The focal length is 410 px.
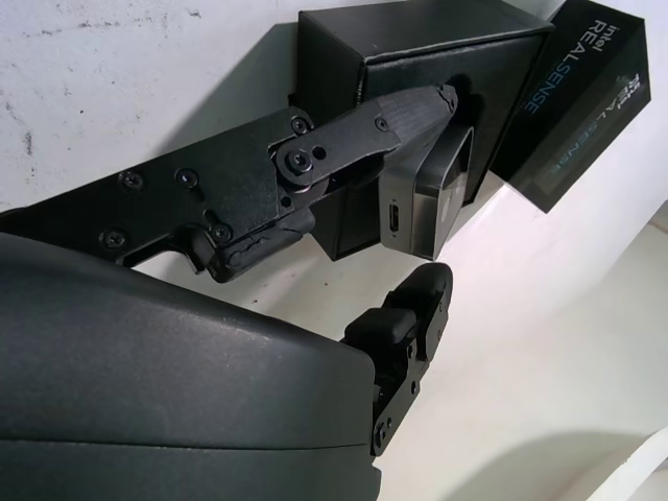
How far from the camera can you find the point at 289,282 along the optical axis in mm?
234

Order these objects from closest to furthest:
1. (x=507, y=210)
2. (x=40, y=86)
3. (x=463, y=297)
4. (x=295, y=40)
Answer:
(x=40, y=86) → (x=295, y=40) → (x=507, y=210) → (x=463, y=297)

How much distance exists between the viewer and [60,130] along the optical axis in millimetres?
118

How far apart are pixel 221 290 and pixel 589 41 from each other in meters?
0.217

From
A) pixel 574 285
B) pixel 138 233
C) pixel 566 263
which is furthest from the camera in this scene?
pixel 574 285

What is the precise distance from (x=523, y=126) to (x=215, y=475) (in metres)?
0.211

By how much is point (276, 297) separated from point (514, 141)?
0.508ft

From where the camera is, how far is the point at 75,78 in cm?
11.2

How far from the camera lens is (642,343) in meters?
1.012

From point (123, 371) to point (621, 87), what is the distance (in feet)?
0.852

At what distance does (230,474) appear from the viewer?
0.208ft

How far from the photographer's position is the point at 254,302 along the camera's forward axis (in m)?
0.227

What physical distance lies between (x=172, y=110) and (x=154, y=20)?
0.088 ft

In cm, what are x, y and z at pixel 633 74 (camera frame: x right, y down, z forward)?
(15.1, -9.2, 21.2)

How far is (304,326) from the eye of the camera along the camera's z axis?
27.9 cm

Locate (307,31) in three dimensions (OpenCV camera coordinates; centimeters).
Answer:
(-1.1, -6.9, 12.9)

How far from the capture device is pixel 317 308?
0.272 metres

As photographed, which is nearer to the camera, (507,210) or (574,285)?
(507,210)

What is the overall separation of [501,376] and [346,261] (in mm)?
887

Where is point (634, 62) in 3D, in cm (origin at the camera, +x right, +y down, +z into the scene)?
(14.5, -9.5, 20.3)

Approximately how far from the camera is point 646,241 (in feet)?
3.914

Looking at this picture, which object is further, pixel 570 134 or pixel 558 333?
pixel 558 333

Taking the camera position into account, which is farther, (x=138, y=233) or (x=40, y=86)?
(x=40, y=86)
